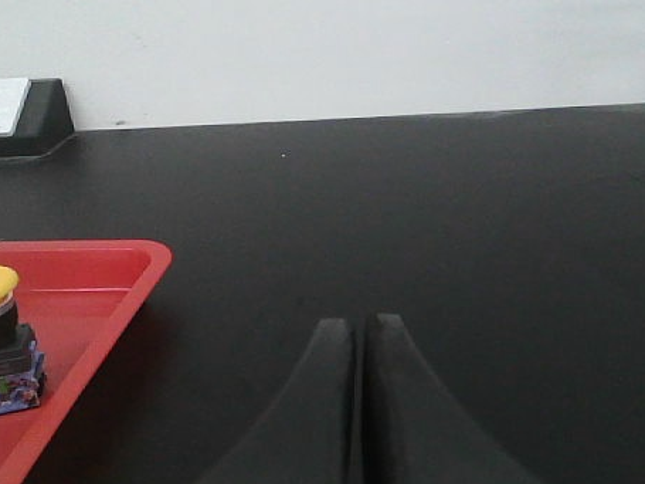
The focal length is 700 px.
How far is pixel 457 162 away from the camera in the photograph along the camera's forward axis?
70.1 cm

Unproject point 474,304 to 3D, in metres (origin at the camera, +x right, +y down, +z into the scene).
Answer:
(0.102, 0.042, 0.470)

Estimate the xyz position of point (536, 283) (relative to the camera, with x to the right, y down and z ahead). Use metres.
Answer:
(0.149, 0.029, 0.486)

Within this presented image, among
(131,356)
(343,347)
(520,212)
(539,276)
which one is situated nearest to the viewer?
(343,347)

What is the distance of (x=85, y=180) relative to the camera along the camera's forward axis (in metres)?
0.740

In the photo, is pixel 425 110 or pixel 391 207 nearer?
pixel 391 207

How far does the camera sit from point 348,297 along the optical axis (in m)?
0.491

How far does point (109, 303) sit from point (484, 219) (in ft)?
0.985

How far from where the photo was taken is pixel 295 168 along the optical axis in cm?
72.2

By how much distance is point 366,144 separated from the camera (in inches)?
30.25

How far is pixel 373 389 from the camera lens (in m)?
0.100

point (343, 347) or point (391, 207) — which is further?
point (391, 207)

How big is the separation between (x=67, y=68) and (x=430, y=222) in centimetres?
53.1

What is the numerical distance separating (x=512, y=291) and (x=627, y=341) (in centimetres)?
8.4

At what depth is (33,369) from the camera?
0.404m

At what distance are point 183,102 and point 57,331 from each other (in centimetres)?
45.8

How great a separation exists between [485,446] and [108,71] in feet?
2.843

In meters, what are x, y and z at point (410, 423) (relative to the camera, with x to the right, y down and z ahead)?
(0.010, 0.021, 0.084)

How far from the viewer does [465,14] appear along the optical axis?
31.52 inches

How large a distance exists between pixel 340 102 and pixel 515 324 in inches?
18.96

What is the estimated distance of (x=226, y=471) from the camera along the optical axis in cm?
7.6

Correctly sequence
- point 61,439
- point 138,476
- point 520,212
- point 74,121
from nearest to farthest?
point 138,476 → point 61,439 → point 520,212 → point 74,121

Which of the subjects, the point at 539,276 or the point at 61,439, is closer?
the point at 61,439
